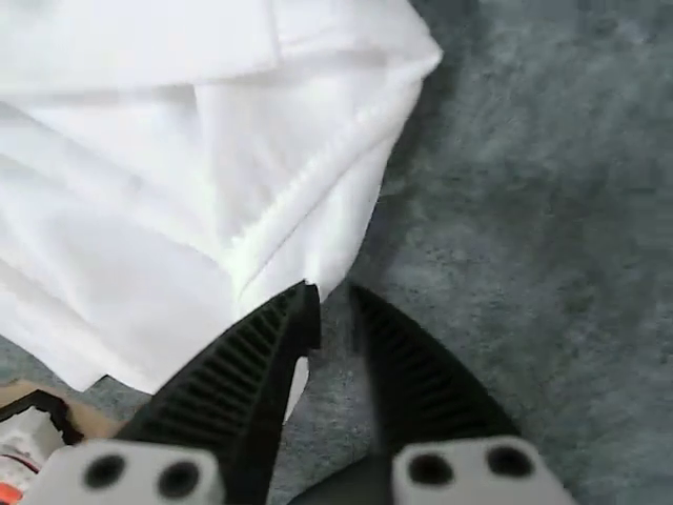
From where this photo was taken, how far away is point column 357, row 261 in cm?
16.7 cm.
What's the distance to the white shirt at pixel column 138, row 158 from the camera position in cm?
15.3 cm.
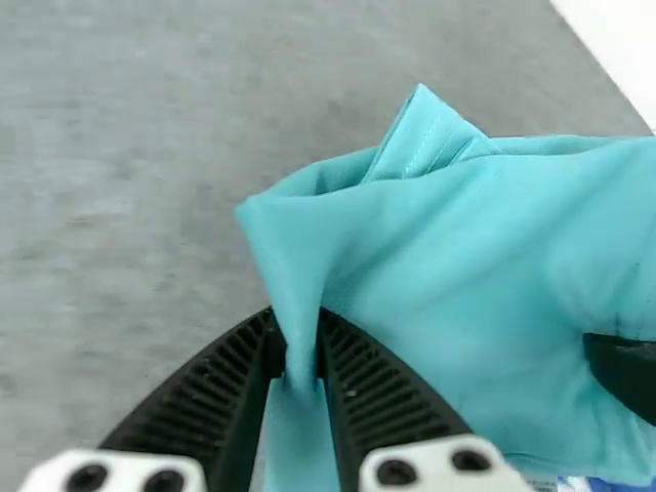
From where this photo was taken, how far away is point column 112, row 17 in cm?
31.8 cm.
What's the distance to point column 87, row 371 from the camera position in cm?
24.9 cm.
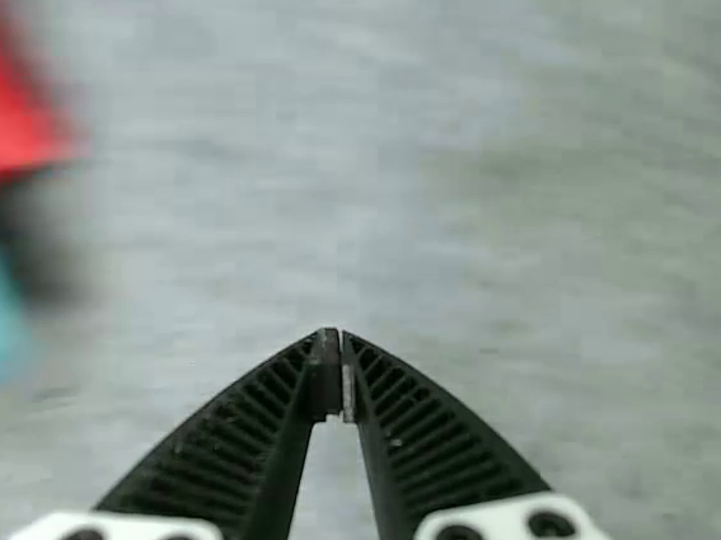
From where this photo was taken, how far away is point column 525, row 94 in cm?
18.5 cm.
What's the distance to point column 436, row 304 from the camera position in cm?
21.5 cm.
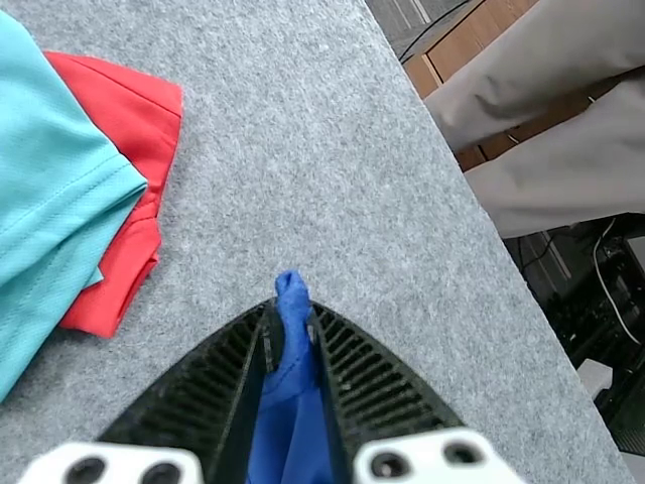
From where this photo was taken, how far away is point column 117, row 323 in cm?
20.4 cm.
What's the distance to the red shirt at pixel column 151, row 141 from the camera position in cm?
20.8 cm.
